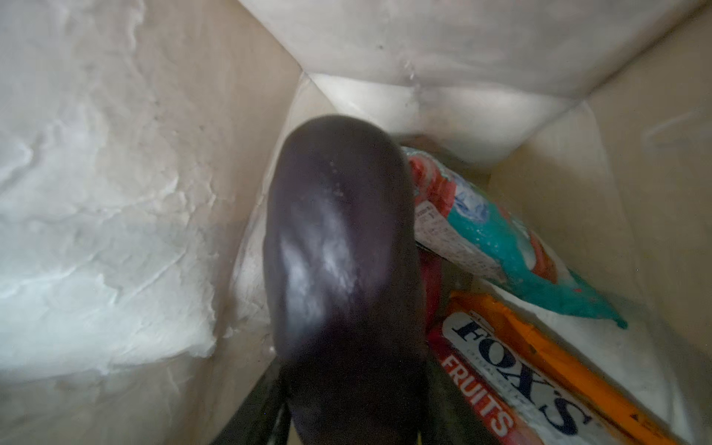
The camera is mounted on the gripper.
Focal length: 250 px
Prompt: By the rule that equal-sized things look smaller with distance, which of two equal-sized objects at these positions would seem largest, the teal packet at (493, 239) or the purple eggplant?
(1) the teal packet
(2) the purple eggplant
Response: (2) the purple eggplant

Prompt: Suppose the image is mirrored top-to-bottom; is the orange packet at (553, 353) then positioned lower in it than the teal packet at (493, 239)?
(1) no
(2) yes
Response: (1) no

Prompt: If you subtract the horizontal image position of the purple eggplant from that of the orange packet at (553, 353), measured from the left edge, is the result positive?
(1) no
(2) yes
Response: (2) yes

Prompt: With x increasing rightward in the image, would sorting the list [the purple eggplant, the orange packet at (553, 353)] by descending x leave it unchanged?
(1) no
(2) yes
Response: (1) no

Prompt: Left or right: which direction should I push the teal packet at (493, 239) to close its gap with the photo's centre line?
(1) left
(2) right
Response: (1) left

Prompt: Where would you grab the teal packet at (493, 239), its left or right side, to pull it out toward the nearest side edge of the image?
(1) left
(2) right
Response: (2) right

